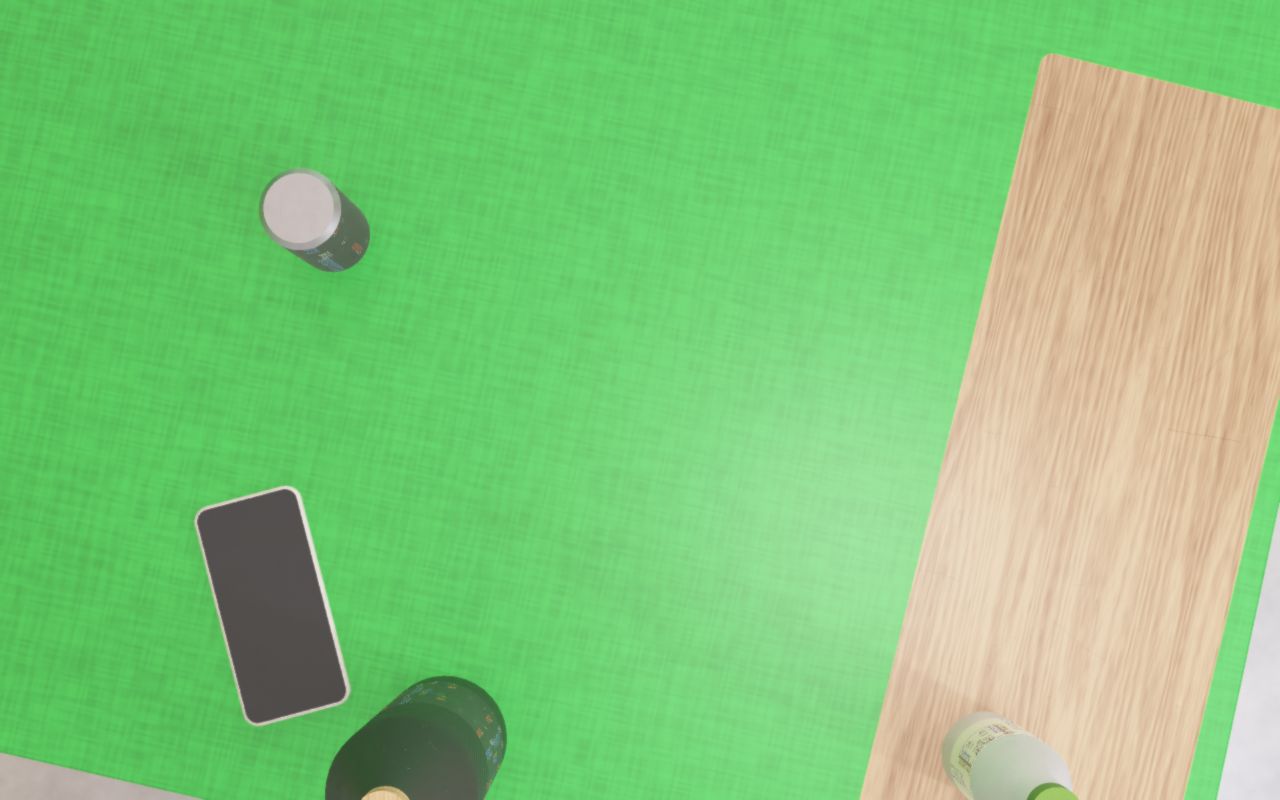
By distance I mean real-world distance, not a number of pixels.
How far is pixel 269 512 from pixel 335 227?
0.231m

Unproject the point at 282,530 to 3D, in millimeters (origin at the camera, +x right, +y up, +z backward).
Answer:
(-251, -92, -1297)

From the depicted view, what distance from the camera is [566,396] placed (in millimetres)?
1309

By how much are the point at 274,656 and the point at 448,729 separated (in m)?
0.256

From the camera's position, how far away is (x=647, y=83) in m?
1.318

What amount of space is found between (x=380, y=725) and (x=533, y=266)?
38.4cm

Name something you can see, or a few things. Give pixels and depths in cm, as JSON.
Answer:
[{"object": "phone", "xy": [272, 605], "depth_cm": 129.4}]

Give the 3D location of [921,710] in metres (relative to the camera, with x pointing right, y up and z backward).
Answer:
(0.198, -0.218, -1.298)

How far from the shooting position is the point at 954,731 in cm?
127.9

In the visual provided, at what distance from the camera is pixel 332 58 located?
1.320 metres

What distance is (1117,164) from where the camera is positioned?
1.314 m

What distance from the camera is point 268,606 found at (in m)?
1.294

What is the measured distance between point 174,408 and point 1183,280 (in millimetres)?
722

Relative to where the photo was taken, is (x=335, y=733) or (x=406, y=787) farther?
(x=335, y=733)

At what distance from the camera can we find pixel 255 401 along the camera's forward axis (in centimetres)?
130.9

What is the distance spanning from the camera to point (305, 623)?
1.294 m
